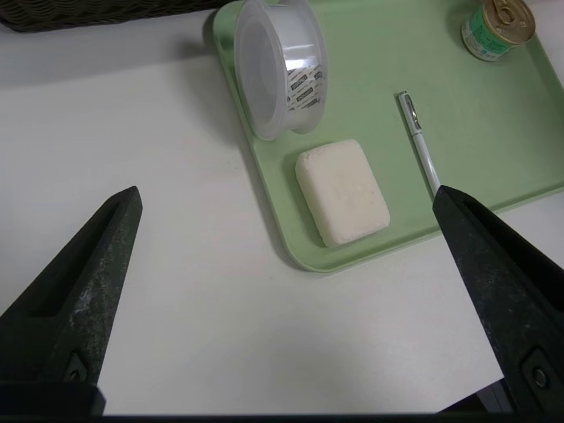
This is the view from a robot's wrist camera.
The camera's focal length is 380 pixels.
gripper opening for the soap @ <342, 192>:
2.5 inches
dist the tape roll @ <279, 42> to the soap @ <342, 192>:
5.1 inches
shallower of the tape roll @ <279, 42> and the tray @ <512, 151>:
the tape roll
